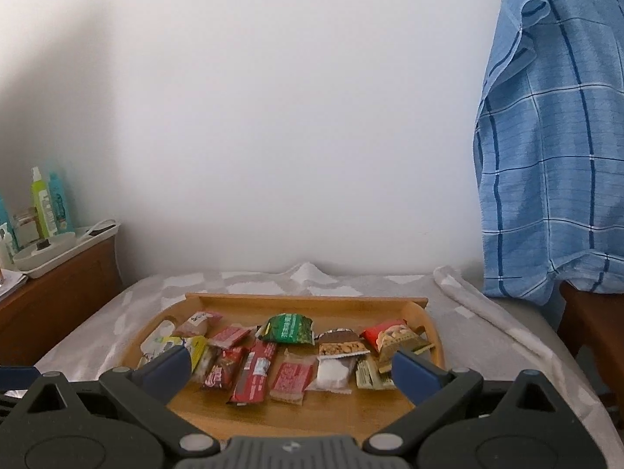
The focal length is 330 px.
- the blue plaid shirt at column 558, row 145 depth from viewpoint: 14.1in
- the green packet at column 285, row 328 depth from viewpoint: 15.3in
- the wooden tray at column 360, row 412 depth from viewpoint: 11.1in
